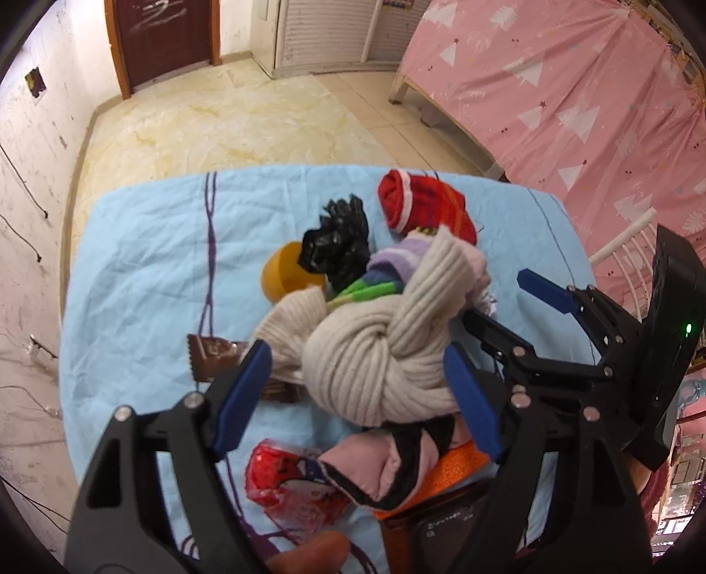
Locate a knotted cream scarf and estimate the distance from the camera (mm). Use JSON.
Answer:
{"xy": [375, 361], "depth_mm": 105}

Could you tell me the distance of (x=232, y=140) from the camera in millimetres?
1193

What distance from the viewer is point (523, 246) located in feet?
0.816

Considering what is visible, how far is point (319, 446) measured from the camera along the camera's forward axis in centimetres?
14.0

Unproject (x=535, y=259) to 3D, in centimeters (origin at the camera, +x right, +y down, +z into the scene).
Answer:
(19.0, -2.0, 24.6)

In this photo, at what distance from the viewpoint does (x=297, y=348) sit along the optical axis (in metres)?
0.122

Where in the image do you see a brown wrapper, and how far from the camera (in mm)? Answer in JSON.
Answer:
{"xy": [212, 355], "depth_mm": 123}

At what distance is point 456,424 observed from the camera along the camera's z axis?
13.0 cm

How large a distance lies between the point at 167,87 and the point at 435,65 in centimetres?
195.6

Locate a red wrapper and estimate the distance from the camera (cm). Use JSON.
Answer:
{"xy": [282, 476], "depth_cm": 10.6}

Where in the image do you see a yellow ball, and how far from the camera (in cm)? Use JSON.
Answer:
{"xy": [282, 274], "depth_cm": 14.7}

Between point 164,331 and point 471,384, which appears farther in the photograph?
point 164,331

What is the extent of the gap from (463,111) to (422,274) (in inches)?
60.55

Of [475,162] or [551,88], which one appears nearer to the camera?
[551,88]

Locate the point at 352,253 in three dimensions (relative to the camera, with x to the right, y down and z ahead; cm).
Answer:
(-0.3, -1.5, 16.0)

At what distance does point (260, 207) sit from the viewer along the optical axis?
0.196 m

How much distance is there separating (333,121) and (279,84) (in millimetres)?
589

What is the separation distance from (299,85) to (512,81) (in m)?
1.367

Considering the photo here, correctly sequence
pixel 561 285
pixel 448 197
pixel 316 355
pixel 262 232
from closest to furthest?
pixel 316 355 → pixel 262 232 → pixel 448 197 → pixel 561 285

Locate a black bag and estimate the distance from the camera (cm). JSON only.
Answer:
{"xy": [339, 240], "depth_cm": 15.8}

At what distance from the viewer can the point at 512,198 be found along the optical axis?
0.276m

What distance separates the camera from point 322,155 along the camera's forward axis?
1261mm
